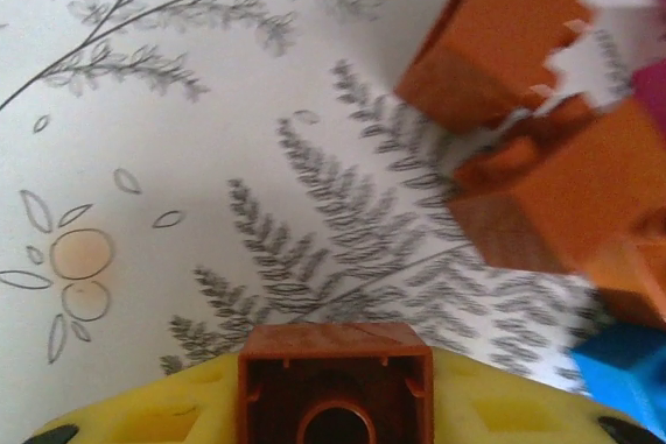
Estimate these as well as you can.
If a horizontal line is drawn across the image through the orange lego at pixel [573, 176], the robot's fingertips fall below it.
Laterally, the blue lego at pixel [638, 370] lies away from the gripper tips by 64 millimeters to the right.
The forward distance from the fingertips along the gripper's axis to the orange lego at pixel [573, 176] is 6 millimeters.
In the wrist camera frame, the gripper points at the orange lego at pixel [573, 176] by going up.
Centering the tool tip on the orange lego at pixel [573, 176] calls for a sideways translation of 42 millimeters to the right.
